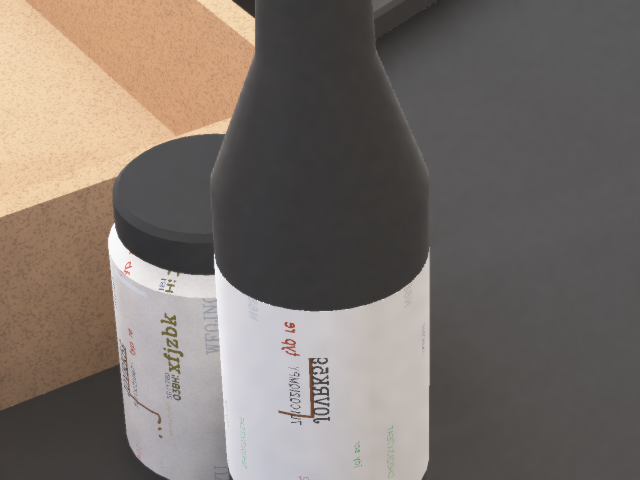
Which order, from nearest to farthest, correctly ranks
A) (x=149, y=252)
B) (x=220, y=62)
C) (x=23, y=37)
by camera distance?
(x=149, y=252) < (x=220, y=62) < (x=23, y=37)

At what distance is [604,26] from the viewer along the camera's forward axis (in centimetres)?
95.8

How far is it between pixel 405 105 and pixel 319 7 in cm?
34.4

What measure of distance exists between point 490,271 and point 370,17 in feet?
0.813

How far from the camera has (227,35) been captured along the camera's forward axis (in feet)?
2.681

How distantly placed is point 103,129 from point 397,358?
0.303 m

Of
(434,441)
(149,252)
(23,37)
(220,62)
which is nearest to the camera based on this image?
(149,252)

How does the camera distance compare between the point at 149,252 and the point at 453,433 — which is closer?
the point at 149,252

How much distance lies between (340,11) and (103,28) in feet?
1.187

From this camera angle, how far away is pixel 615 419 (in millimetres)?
742

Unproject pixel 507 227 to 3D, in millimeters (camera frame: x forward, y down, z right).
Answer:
(835, -5, 70)

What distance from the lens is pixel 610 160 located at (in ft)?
2.858

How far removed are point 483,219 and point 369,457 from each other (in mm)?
222

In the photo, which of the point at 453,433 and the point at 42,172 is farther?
the point at 42,172

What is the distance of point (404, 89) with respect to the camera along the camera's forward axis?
91.9 cm

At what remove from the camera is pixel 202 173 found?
686 millimetres

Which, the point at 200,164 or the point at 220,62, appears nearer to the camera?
the point at 200,164

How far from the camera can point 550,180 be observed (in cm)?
86.1

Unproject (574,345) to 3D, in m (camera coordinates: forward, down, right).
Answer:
(0.775, 0.036, 0.088)

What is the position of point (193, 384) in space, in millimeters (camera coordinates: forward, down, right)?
(687, 44, -39)

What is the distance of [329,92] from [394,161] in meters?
0.028

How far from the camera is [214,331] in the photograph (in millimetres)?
674

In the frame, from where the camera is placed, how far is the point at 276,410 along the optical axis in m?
0.625
